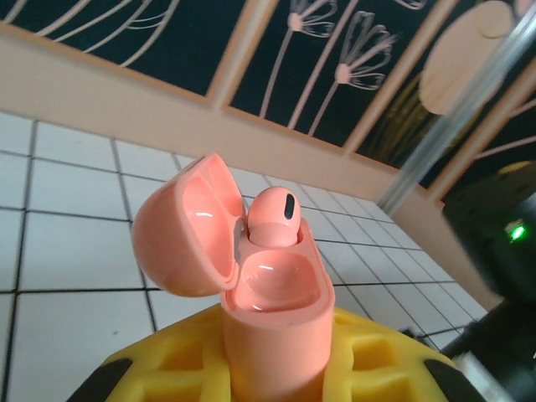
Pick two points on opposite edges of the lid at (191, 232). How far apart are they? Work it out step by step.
Physical size ≈ 2.2 cm
Opposite edges: (167, 183), (220, 290)
Size in the image = √((220 - 167)² + (290 - 183)²) = 119 px
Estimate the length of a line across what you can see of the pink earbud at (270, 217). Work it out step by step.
Physical size ≈ 1.4 cm
Opposite edges: (248, 217), (300, 217)
Size in the image = 300 - 248 = 52 px
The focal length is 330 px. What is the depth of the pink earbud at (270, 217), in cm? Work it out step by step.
Distance = focal length · physical size / size in the image = 330 · 1.4 / 52 = 8.9 cm
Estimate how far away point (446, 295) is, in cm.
65.2
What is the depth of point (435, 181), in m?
0.870
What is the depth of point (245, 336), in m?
0.057
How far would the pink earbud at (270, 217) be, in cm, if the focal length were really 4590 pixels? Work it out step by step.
Distance = focal length · physical size / size in the image = 4590 · 1.4 / 52 = 123.6 cm
